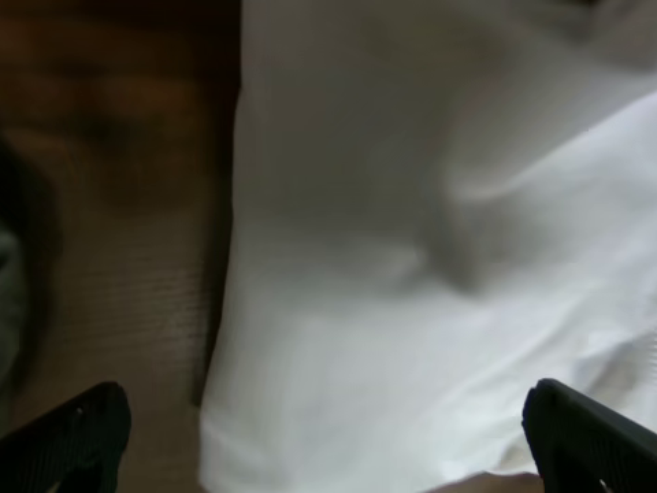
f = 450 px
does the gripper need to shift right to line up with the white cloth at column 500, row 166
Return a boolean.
True
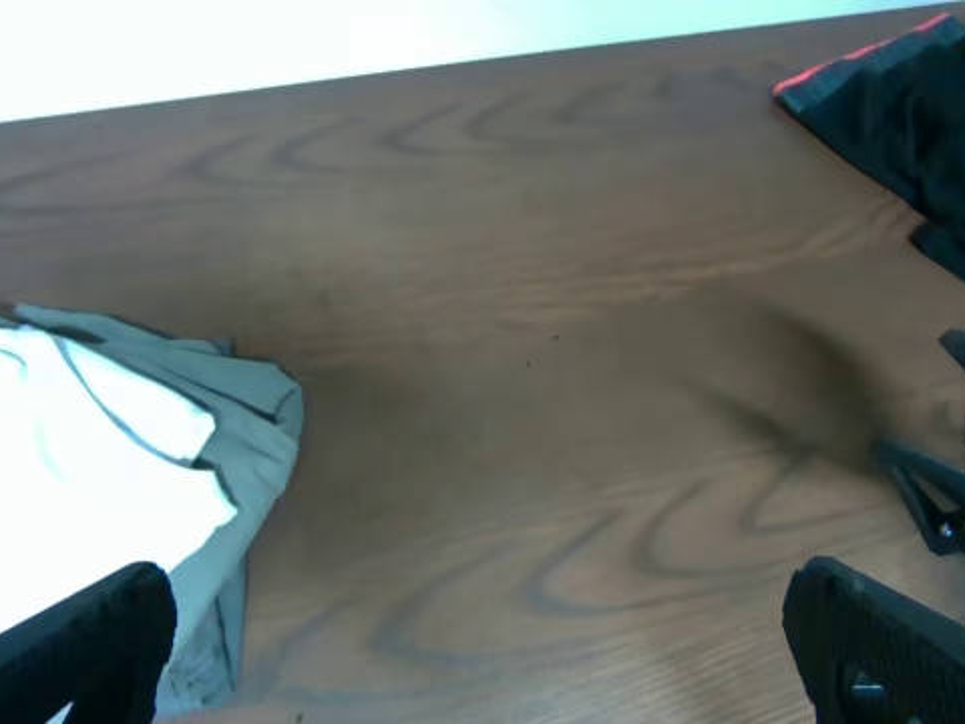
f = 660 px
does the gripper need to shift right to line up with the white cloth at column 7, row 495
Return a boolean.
False
